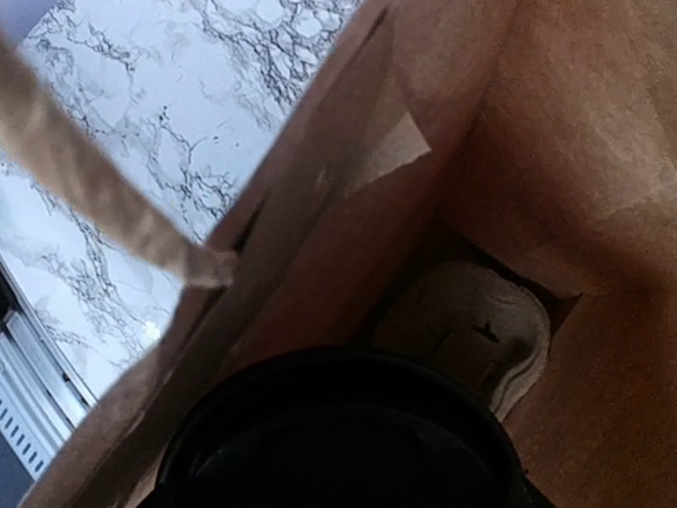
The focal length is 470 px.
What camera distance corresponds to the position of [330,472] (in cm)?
8.6

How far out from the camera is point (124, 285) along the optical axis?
375 millimetres

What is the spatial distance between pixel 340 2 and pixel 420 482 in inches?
16.10

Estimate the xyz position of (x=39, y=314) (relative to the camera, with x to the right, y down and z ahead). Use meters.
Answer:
(-0.281, 0.055, 0.383)

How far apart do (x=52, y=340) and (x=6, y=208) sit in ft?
0.497

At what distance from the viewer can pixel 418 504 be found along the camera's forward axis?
8.2cm

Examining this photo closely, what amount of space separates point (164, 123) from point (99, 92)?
0.092 meters

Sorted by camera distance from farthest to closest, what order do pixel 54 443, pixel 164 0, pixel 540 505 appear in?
pixel 164 0 > pixel 54 443 > pixel 540 505

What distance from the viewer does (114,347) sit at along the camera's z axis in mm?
369

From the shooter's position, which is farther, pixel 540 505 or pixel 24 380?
pixel 24 380

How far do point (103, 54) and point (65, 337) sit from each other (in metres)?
0.282

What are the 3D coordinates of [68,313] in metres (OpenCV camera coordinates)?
(-0.244, 0.052, 0.379)

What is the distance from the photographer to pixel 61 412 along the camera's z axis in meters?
0.370

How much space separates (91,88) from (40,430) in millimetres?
337

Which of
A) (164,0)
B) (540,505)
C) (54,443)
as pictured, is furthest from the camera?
(164,0)

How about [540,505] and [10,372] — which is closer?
[540,505]

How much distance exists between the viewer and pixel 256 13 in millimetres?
398

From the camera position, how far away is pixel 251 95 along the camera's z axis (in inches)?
15.18

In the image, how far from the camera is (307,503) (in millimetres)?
83

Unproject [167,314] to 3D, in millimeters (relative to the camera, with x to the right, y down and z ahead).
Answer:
(-139, 49, 367)

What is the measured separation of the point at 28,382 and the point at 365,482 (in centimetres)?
43.0

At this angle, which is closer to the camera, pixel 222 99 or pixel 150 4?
pixel 222 99

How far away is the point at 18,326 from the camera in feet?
1.271
